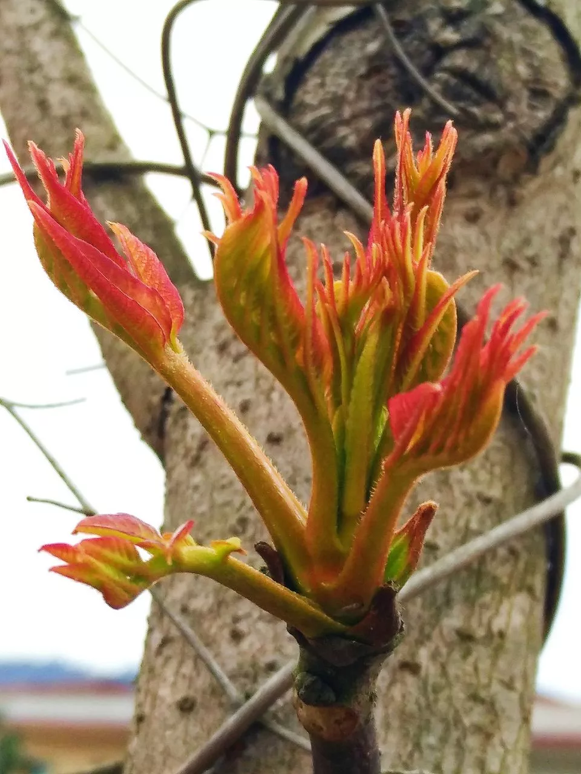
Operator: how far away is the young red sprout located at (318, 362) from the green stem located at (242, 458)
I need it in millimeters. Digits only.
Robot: 17
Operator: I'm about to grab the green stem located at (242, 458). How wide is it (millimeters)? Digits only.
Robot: 5
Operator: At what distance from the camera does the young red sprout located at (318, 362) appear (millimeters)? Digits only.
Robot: 164
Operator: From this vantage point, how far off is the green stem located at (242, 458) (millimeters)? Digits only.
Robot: 165
